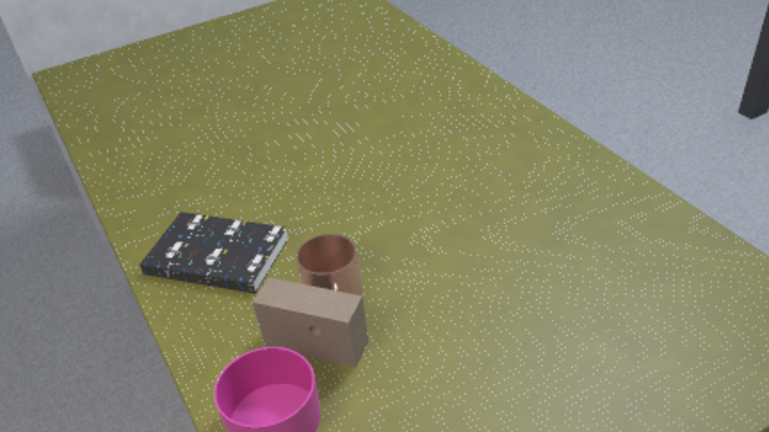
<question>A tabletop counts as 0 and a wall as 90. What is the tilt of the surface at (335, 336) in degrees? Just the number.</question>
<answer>90</answer>
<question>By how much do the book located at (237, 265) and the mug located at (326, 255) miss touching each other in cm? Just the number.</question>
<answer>7.3</answer>
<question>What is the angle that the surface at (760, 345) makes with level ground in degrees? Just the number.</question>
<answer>0</answer>
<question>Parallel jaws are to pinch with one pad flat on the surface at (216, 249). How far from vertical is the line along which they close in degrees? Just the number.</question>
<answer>0</answer>
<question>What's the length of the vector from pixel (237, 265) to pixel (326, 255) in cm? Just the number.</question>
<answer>14.5</answer>
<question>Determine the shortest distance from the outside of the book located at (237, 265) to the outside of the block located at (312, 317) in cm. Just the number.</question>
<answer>7.8</answer>
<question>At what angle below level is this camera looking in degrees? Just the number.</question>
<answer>39</answer>
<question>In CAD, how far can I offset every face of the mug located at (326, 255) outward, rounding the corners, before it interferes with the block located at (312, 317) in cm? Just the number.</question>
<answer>1.1</answer>
